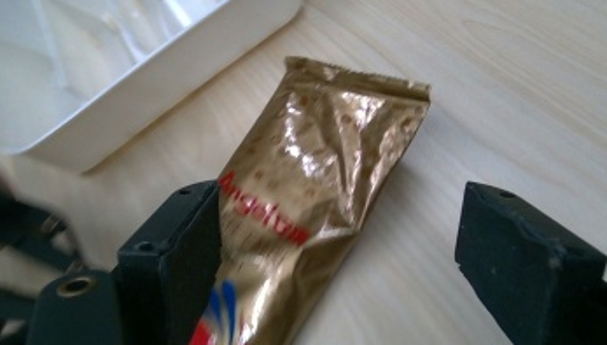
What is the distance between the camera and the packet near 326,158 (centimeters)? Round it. 19 cm.
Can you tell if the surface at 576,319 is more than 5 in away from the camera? No.
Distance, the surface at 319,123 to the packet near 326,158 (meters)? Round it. 0.02 m.
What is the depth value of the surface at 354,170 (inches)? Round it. 7 in.
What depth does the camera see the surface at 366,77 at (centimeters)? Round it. 19 cm.
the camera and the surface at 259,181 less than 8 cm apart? No.
